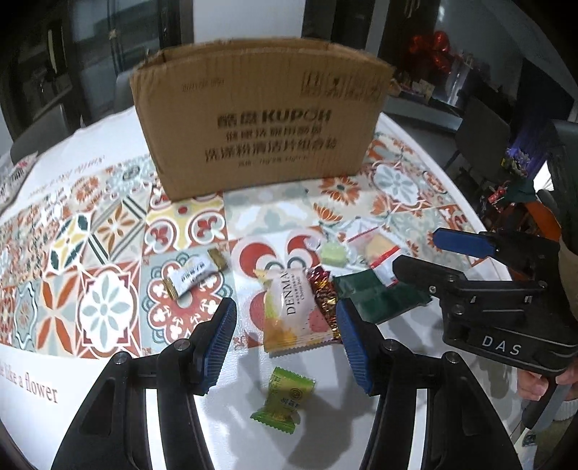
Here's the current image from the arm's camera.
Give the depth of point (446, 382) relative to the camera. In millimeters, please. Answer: I'd estimate 51 mm.
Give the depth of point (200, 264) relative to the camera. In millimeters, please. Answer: I'd estimate 174 mm.
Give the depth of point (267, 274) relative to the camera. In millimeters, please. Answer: I'd estimate 181 mm.
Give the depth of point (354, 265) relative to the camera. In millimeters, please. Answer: I'd estimate 199 mm.
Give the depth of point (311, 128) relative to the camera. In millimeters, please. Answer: I'd estimate 188 mm.
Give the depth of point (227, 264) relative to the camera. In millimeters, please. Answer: I'd estimate 190 mm.
